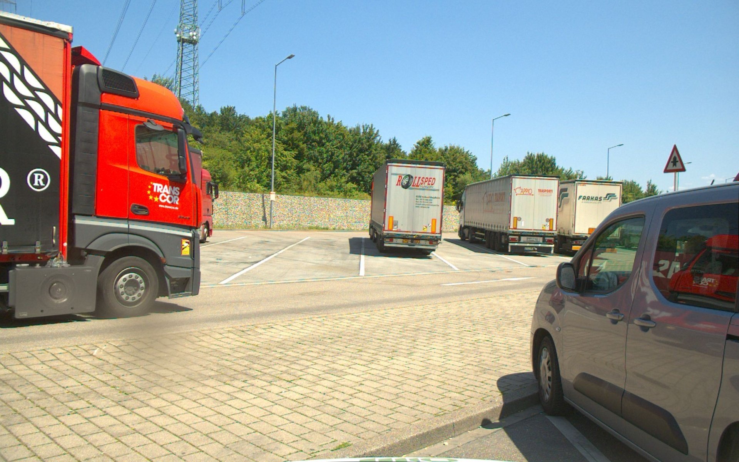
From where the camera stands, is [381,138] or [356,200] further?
[381,138]

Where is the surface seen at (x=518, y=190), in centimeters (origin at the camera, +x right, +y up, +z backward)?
(735, 180, -3206)

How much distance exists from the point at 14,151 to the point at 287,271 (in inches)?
440

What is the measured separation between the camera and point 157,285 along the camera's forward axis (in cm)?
1003

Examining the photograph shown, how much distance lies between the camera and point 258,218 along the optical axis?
47.9 meters

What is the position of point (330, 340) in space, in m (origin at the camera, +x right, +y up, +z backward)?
(-0.54, -1.29, -7.38)

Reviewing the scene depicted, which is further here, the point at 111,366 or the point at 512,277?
the point at 512,277

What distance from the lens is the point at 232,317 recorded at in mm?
9721

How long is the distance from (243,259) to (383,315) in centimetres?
1366

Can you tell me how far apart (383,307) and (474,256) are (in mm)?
19613

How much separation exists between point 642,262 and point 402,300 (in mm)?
8705

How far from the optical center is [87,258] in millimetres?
9723

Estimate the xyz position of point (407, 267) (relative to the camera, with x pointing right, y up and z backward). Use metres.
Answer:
(1.14, -1.38, -22.25)

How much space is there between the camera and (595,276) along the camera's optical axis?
4634 millimetres

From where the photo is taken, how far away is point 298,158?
183 feet

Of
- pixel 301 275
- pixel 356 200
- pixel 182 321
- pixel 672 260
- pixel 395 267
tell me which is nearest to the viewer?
pixel 672 260

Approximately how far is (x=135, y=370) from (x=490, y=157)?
216 ft

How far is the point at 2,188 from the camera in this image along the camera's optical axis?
814 cm

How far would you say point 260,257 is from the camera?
23278 millimetres

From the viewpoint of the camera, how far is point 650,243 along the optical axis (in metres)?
3.76

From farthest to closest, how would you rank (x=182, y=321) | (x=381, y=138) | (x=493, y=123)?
1. (x=493, y=123)
2. (x=381, y=138)
3. (x=182, y=321)

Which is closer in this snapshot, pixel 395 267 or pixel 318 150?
pixel 395 267

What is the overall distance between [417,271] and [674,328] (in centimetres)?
1783
